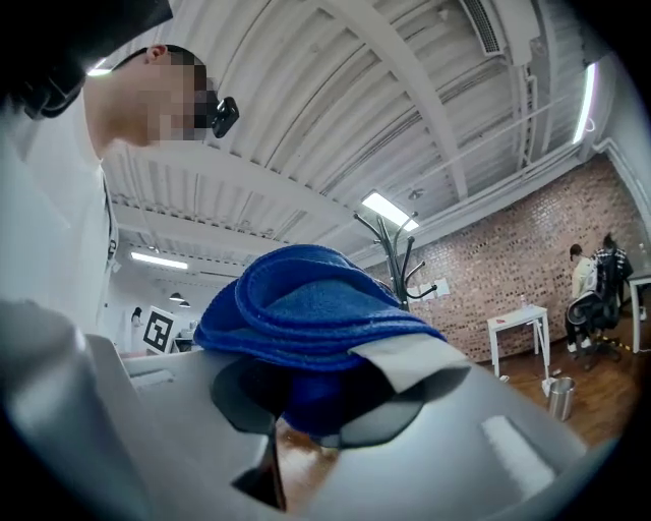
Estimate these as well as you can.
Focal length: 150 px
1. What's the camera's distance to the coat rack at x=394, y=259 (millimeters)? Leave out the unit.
576
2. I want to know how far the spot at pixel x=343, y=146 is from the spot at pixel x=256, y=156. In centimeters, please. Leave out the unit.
91.6
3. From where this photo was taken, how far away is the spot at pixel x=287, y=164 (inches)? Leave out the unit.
60.9
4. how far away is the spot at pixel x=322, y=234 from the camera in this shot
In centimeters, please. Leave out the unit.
308.8
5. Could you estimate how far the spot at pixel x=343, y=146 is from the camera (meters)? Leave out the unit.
1.409
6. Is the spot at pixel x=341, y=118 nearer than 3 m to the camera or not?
yes
